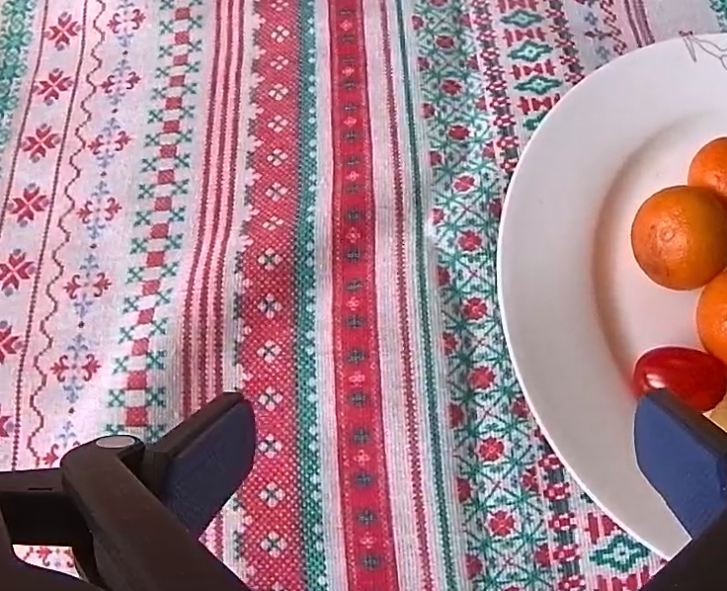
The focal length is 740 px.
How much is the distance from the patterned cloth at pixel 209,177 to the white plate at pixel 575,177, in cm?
12.6 cm.
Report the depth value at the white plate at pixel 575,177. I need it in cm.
22.9 cm.
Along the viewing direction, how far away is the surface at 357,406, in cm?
21.6 cm.
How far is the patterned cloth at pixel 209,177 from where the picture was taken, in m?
0.257 m.
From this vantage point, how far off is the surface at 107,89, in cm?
27.9 cm.
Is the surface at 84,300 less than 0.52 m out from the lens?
Yep.
